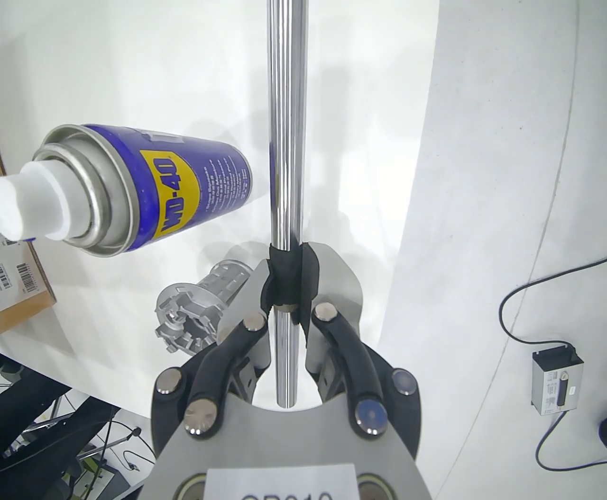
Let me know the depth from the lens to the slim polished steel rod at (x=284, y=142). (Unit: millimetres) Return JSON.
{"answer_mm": 91}
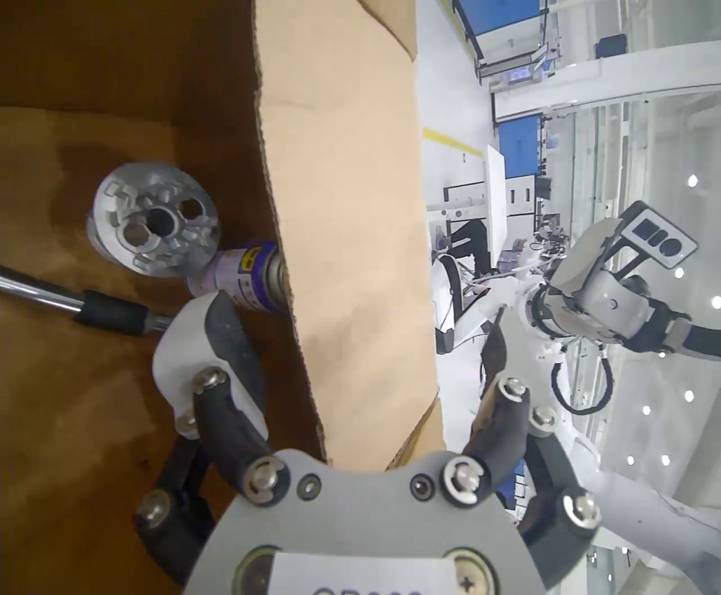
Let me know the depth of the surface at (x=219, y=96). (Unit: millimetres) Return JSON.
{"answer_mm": 160}
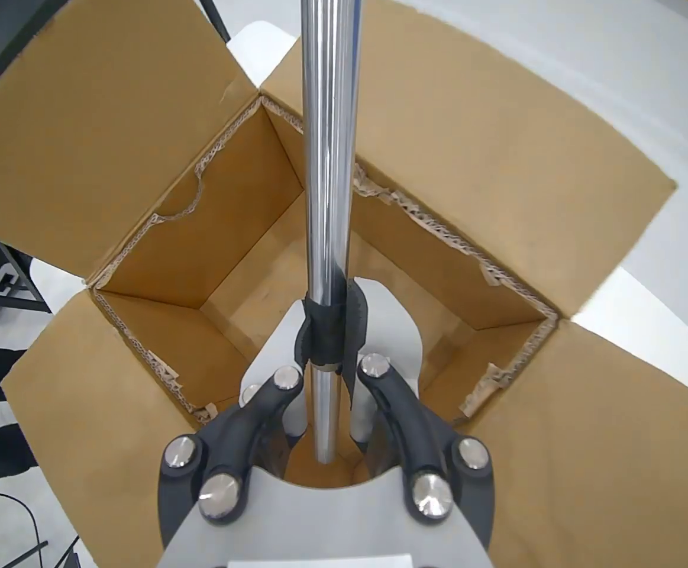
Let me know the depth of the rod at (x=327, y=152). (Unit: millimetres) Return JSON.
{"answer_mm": 87}
